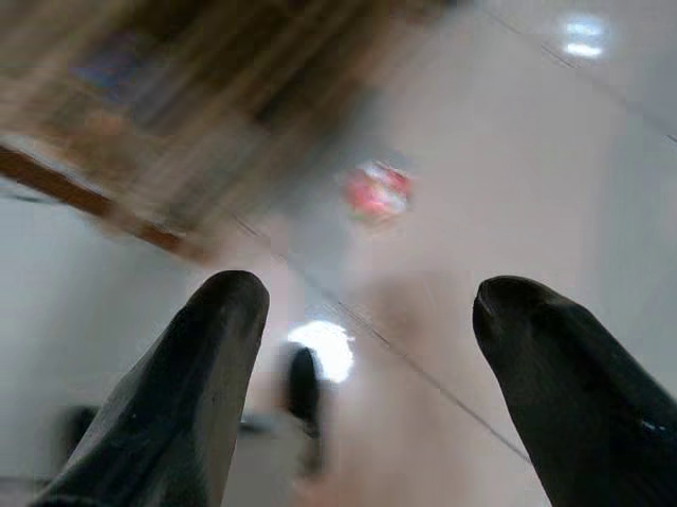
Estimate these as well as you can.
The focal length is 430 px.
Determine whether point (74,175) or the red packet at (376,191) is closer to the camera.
Point (74,175).

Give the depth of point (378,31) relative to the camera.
Approx. 747 mm.

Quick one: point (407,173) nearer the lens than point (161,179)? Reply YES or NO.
NO.

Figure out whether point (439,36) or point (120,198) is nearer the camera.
Point (120,198).

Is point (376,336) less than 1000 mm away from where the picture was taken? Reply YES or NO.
YES.

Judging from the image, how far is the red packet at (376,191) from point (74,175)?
Approx. 412 mm.

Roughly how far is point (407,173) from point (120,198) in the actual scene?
Approx. 476 mm.

